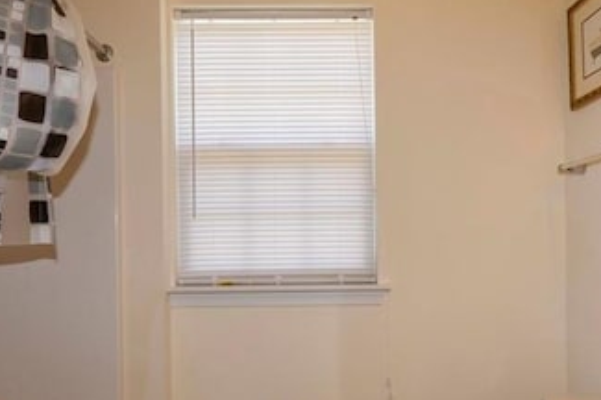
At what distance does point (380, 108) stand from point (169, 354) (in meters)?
1.15

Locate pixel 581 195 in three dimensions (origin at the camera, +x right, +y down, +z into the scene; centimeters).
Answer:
(95, -1, 177)

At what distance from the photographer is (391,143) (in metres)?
1.91

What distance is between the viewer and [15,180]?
1.40 metres

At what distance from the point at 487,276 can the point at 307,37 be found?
108cm

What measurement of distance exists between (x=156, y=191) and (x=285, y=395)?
0.84 meters

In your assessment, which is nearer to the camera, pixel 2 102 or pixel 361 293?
pixel 2 102

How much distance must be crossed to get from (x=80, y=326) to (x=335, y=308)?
0.86 metres

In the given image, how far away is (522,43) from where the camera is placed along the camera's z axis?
76.0 inches

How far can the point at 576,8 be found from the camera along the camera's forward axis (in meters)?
1.80

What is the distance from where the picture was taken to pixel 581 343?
173cm

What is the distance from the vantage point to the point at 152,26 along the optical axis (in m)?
1.87

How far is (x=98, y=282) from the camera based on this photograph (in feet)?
5.74

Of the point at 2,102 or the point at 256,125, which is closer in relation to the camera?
the point at 2,102

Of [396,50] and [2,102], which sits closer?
[2,102]

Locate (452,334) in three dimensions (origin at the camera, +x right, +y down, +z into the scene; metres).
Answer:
(0.55, 0.49, 1.84)

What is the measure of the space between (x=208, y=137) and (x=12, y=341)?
37.7 inches

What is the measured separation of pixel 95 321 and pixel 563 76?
183cm

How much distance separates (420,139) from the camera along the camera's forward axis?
1.91 m

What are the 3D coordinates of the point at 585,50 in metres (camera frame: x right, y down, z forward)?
(0.93, -0.48, 1.74)

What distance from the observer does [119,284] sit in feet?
5.79
